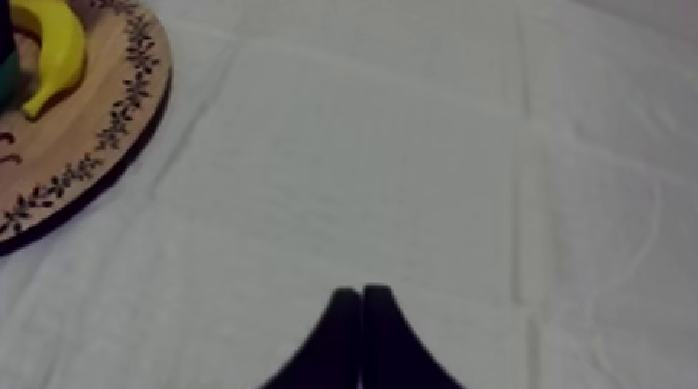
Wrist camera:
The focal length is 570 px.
### Give me the depth of the banana. I need it in mm. Answer in JSON.
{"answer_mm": 339}

### Compute the depth of the board in camera coordinates. I need it in mm. Answer in JSON.
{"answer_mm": 297}

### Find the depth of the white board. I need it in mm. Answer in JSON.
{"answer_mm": null}

### The spot at x=42, y=339 is how far from the camera? I need it in mm. Answer in JSON.
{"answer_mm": 242}

